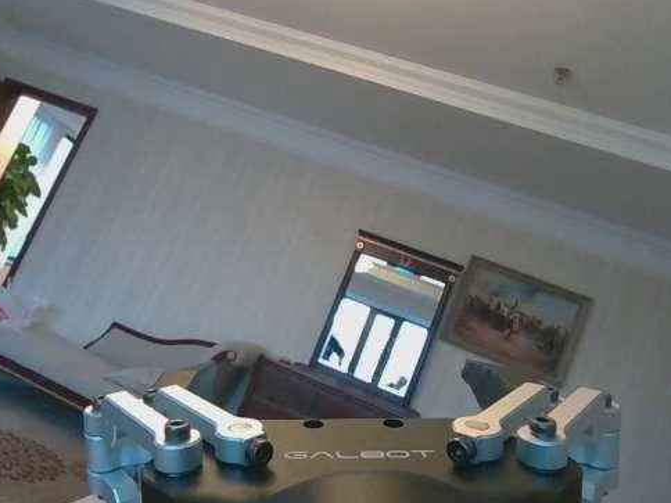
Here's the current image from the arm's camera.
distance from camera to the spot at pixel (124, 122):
463.7 centimetres
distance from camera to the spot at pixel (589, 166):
340.4 centimetres
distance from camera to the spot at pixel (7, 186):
539.8 centimetres
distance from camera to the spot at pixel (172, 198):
445.5 centimetres
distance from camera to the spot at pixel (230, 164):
444.8 centimetres
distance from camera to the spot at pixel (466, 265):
414.8 centimetres
